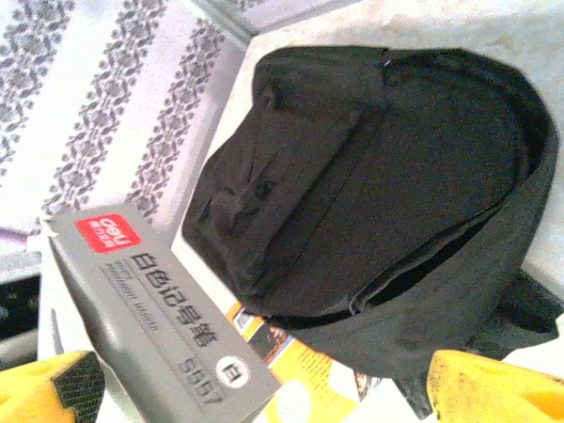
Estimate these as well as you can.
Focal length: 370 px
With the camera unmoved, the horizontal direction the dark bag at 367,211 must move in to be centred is left.
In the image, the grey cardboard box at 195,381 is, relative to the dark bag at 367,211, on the left.
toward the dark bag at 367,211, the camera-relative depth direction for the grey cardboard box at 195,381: farther
